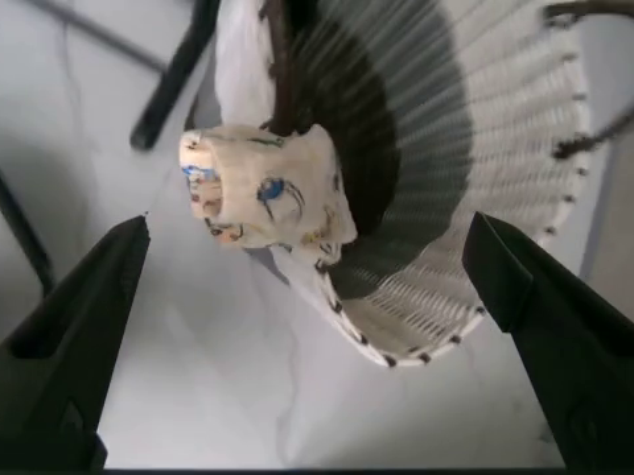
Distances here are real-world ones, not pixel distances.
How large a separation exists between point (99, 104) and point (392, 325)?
1.880ft

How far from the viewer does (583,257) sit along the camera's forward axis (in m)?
1.077

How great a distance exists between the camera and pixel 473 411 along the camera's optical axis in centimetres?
94.3

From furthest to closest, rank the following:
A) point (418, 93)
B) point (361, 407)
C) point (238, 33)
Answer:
1. point (361, 407)
2. point (418, 93)
3. point (238, 33)

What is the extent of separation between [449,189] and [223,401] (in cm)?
50.9

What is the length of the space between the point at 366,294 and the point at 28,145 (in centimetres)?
55.7

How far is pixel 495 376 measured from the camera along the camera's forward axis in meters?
0.968

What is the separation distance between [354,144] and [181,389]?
0.509 meters

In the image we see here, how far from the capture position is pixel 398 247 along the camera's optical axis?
0.564 meters

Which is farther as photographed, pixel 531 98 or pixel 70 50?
pixel 70 50

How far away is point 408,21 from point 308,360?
1.894 feet

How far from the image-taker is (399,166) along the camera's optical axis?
2.225 feet

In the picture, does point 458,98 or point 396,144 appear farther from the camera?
point 396,144

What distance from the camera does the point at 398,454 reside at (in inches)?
34.19

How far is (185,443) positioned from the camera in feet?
2.321

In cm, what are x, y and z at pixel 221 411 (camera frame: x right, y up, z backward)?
(-16.7, -30.3, -73.1)

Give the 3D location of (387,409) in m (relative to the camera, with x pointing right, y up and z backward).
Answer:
(0.138, -0.341, -0.860)

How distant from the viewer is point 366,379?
84.2 cm

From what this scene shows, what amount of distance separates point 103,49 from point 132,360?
51.2cm

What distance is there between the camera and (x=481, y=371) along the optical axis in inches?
37.53

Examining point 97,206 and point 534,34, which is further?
point 97,206

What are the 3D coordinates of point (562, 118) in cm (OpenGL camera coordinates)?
(23.6, 11.6, -43.7)

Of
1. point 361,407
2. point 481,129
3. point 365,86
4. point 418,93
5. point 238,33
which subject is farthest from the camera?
point 361,407
